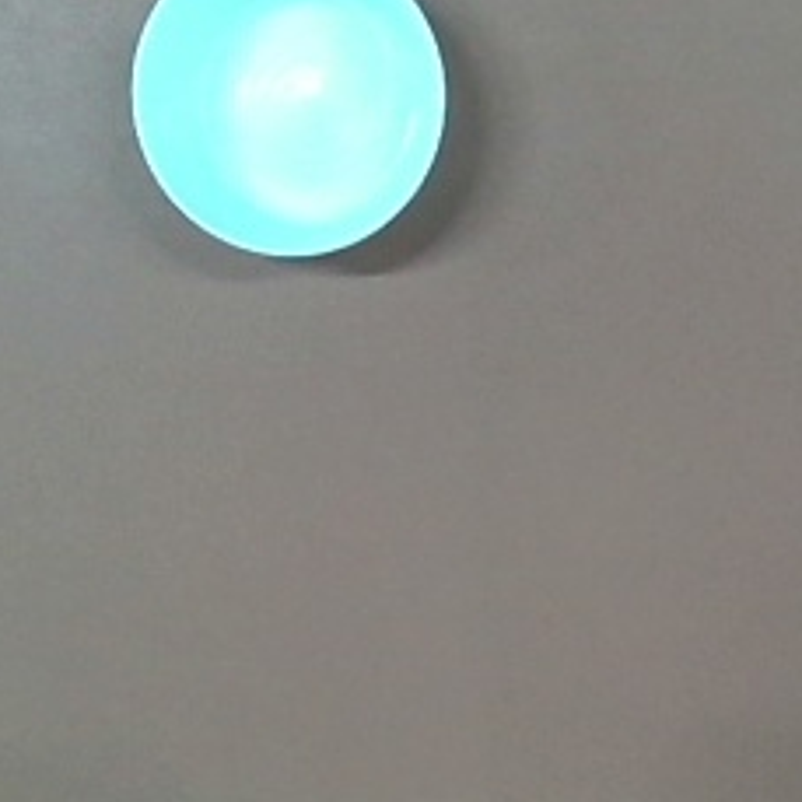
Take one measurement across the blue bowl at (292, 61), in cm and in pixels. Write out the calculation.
True size ~ 11.9 cm
Opposite edges: (131, 96), (443, 96)
Size in pixels = 443 - 131 = 312 px
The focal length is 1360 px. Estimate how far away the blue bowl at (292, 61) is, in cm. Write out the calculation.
Distance = focal length * true size / size in pixels = 1360 * 11.9 / 312 = 51.9 cm
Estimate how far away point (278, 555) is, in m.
0.58
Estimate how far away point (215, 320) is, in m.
0.57
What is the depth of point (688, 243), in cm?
55.4
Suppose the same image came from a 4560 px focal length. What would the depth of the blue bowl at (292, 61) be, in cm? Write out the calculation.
Distance = focal length * true size / size in pixels = 4560 * 11.9 / 312 = 173.9 cm
